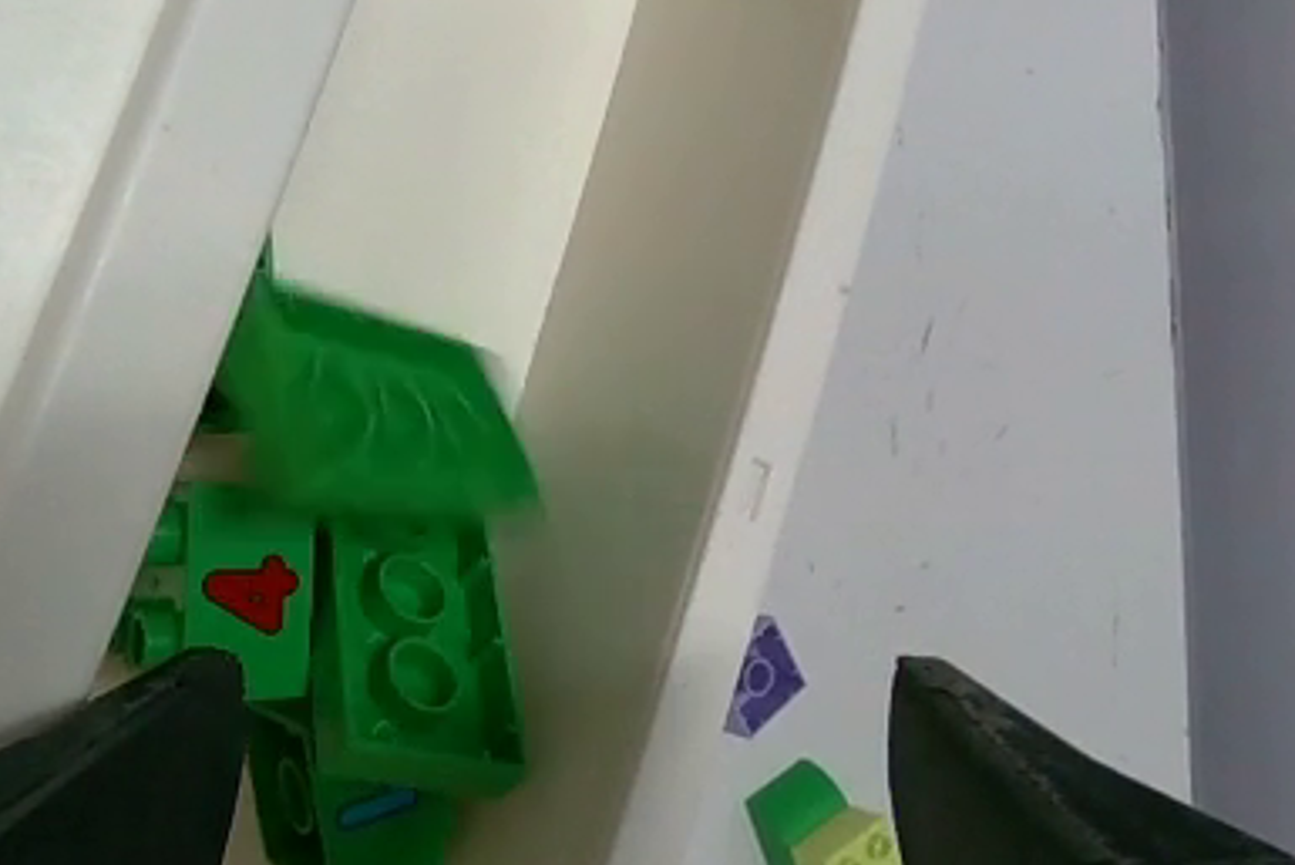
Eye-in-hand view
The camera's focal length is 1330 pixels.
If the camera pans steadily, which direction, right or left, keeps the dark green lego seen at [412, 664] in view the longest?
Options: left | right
left
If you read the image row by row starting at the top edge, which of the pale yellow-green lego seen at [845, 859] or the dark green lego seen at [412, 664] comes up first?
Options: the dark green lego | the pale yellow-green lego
the dark green lego
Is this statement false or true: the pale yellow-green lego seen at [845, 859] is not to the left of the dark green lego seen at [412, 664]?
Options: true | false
true
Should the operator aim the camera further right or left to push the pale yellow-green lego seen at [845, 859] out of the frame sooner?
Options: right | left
left
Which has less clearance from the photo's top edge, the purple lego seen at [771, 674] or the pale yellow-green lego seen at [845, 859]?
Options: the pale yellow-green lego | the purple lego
the purple lego
